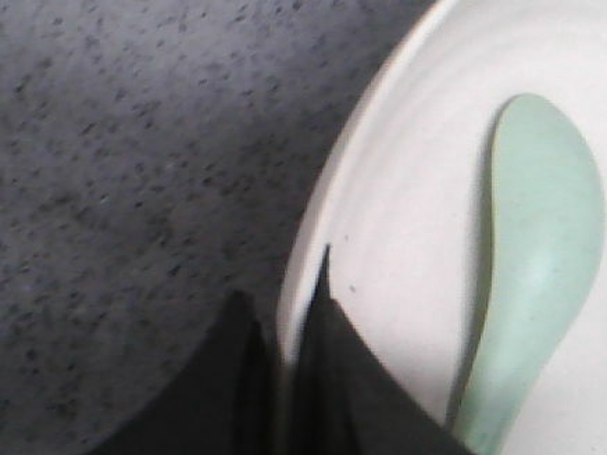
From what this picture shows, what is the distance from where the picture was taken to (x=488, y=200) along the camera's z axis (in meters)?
0.181

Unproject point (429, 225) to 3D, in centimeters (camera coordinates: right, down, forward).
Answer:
(3.1, -0.1, 17.0)

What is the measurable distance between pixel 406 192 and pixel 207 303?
0.219ft

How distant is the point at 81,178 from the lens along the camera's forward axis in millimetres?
185

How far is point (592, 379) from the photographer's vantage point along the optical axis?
20.0 centimetres

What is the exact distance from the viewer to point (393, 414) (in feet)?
0.274

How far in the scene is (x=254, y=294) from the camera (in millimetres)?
199

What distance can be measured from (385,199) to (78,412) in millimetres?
97

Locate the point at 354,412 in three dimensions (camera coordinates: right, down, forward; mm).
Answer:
(6, 22, 82)

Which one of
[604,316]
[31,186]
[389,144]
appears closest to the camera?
[389,144]

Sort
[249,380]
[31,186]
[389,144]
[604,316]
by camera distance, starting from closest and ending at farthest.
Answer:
[249,380] < [389,144] < [31,186] < [604,316]

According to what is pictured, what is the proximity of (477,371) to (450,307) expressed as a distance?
1.9 cm

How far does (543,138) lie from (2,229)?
0.477ft

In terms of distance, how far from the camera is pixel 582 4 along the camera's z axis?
7.05 inches

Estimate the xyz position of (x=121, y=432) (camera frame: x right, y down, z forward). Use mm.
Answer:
(-20, 23, 76)

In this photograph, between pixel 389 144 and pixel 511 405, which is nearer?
pixel 389 144

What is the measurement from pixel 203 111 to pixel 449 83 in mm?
73

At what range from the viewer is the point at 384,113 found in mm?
149

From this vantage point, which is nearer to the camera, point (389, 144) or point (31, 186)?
point (389, 144)

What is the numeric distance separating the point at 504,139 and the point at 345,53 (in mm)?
63

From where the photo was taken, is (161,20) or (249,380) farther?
(161,20)

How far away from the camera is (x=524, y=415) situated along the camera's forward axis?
7.43 inches

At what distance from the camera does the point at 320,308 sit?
0.111m
